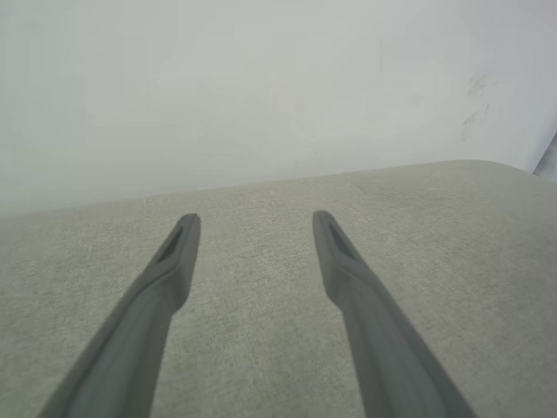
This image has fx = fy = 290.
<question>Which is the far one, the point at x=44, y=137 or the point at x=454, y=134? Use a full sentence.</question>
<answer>Comparing how far the point at x=44, y=137 and the point at x=454, y=134 are from the camera, the farther is the point at x=454, y=134.</answer>
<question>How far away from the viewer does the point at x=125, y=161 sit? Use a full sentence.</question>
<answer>The range from the camera to the point at x=125, y=161 is 41.7 cm.</answer>
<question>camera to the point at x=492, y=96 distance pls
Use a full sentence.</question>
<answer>From the viewpoint of this photo, the point at x=492, y=96 is 65.4 cm away.</answer>
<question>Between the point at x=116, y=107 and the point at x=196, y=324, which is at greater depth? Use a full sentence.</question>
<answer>As for the point at x=116, y=107 and the point at x=196, y=324, the farther away is the point at x=116, y=107.</answer>
